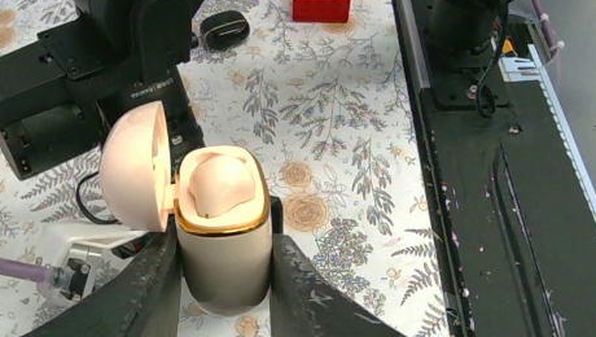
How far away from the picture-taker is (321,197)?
0.508 meters

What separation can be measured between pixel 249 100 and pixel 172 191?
459 mm

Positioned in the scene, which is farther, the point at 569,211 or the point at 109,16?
the point at 569,211

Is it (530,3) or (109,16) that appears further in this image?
(530,3)

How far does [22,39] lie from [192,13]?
0.425 meters

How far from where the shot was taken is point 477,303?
17.74 inches

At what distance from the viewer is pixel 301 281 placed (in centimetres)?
10.6

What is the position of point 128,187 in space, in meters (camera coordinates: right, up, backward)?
(-0.036, -0.004, -0.115)

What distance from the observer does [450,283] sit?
0.467 metres

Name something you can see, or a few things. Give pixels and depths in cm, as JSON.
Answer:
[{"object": "open case", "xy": [214, 200], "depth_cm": 12.2}]

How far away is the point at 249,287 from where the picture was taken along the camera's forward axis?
12.9 centimetres

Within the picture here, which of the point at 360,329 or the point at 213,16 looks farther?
the point at 213,16

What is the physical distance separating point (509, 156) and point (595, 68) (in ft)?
0.528

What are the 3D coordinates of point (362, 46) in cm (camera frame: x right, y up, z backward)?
(6.8, 13.5, -62.9)

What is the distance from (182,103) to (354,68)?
0.975ft

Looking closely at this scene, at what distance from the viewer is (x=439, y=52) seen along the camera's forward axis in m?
0.608

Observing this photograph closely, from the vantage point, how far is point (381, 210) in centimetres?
50.2

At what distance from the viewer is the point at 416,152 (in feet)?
1.776
